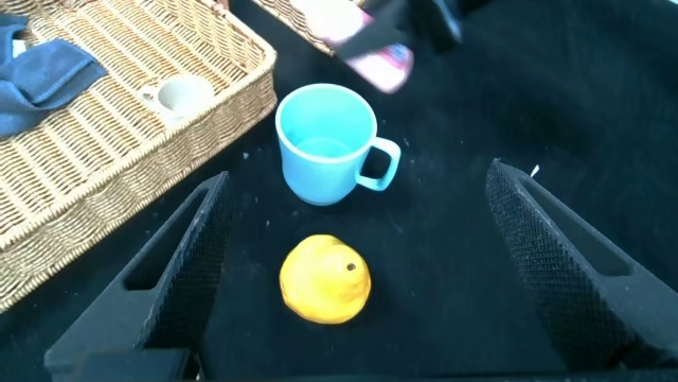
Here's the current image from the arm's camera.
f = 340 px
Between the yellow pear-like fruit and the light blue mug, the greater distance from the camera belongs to the light blue mug.
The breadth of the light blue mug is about 0.077 meters.
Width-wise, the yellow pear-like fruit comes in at 0.071 meters.
